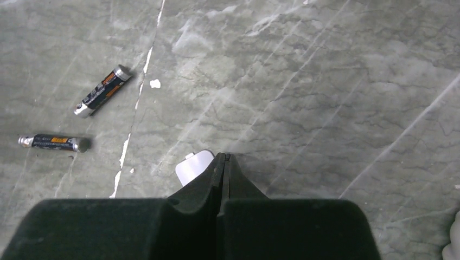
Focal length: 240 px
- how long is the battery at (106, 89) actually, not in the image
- 1.7 inches
